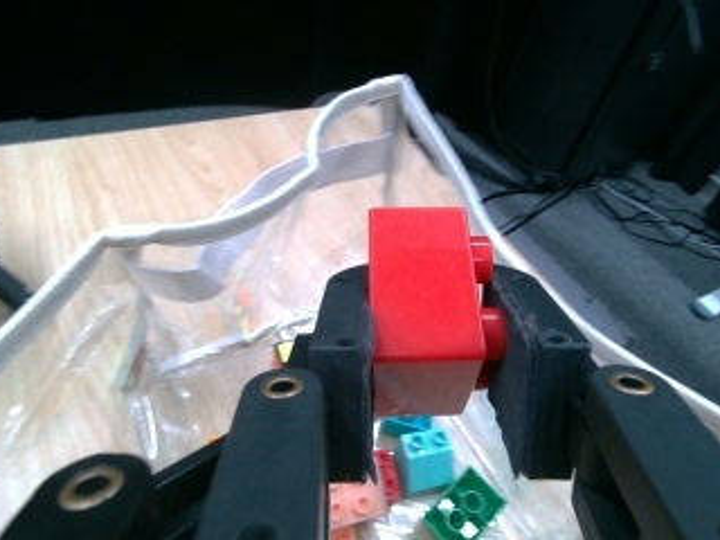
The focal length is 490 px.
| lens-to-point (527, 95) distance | 147cm. |
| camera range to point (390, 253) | 9cm. |
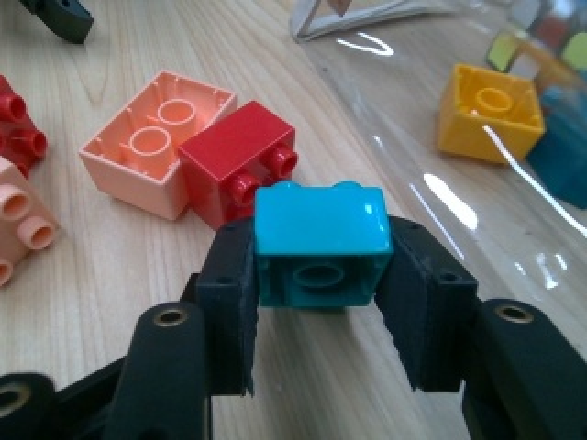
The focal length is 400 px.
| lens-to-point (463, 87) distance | 16cm. |
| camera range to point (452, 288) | 7cm. |
